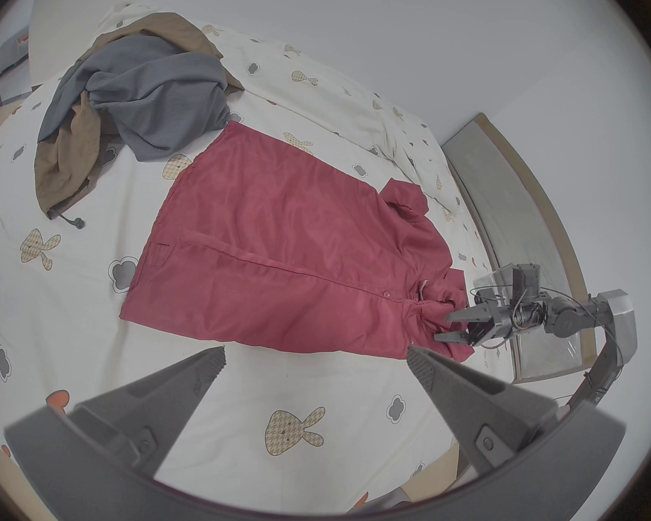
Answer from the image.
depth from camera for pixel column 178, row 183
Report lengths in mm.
The depth is 224 mm.
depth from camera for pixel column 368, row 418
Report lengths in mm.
The depth is 240 mm.
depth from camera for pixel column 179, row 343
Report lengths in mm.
The depth is 165 mm.
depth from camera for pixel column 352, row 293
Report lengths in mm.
The depth is 278 mm.
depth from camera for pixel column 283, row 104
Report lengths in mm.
The depth is 439 mm.
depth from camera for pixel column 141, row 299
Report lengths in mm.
The depth is 154 mm.
